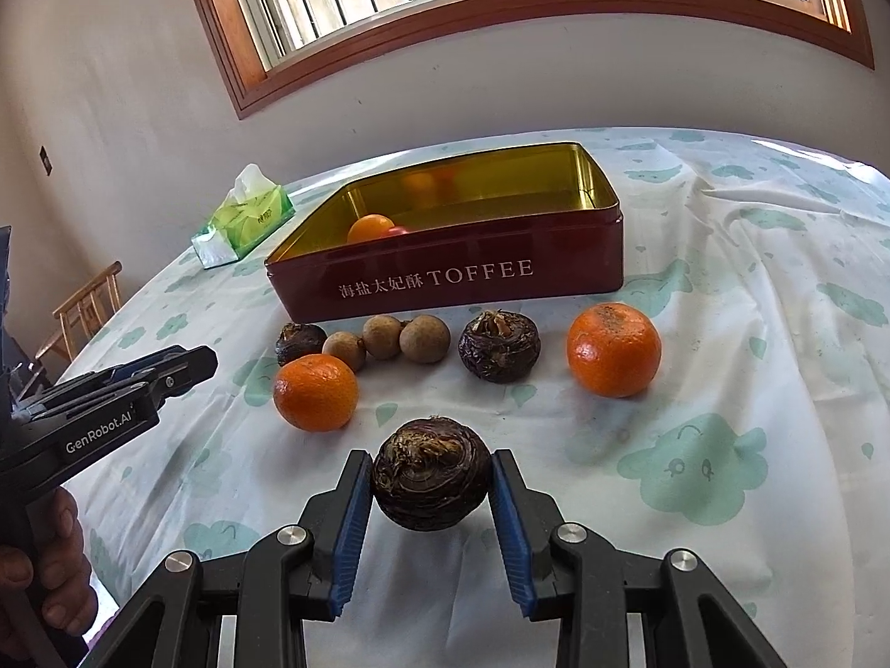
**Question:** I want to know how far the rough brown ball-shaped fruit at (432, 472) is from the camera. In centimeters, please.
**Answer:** ~11 centimeters

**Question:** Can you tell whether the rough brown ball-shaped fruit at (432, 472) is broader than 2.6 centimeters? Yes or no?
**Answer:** Yes

